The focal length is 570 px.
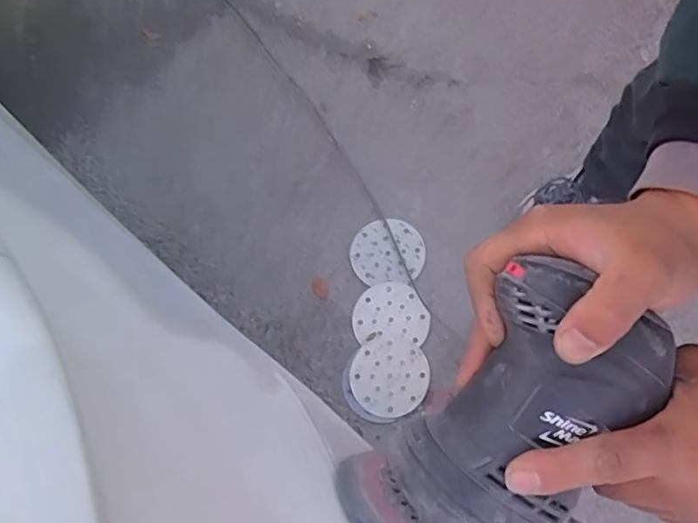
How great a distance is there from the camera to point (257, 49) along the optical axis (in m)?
1.28

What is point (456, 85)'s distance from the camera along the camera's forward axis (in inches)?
48.02

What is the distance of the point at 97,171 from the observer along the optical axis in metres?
1.24

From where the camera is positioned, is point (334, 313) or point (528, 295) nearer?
point (528, 295)

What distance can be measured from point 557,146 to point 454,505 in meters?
1.02

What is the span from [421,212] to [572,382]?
0.89m

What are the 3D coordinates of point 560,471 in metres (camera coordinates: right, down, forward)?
(0.101, 0.100, 0.265)

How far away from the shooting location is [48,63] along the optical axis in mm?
1349

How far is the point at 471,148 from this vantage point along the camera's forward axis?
1.17 m

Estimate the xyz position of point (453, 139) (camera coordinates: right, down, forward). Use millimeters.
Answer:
(222, -256, 1181)

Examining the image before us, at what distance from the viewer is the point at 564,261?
29.1 centimetres

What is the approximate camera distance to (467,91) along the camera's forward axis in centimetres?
122.3

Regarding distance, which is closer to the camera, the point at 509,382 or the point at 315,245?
the point at 509,382

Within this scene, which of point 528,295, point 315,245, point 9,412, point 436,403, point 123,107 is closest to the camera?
point 9,412

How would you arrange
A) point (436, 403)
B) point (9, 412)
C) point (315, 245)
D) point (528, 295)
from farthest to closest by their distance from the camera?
point (315, 245) > point (436, 403) > point (528, 295) > point (9, 412)

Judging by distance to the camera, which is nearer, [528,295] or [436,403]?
[528,295]

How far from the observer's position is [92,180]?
4.036 feet

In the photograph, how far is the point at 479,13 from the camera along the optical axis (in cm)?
129.5

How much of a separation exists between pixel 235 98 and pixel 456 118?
0.48m

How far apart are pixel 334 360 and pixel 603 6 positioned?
3.231 ft

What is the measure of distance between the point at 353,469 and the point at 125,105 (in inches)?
47.38

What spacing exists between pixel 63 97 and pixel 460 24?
0.91m

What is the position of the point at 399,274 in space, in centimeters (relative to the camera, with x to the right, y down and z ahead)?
(10.0, 2.5, 110.4)
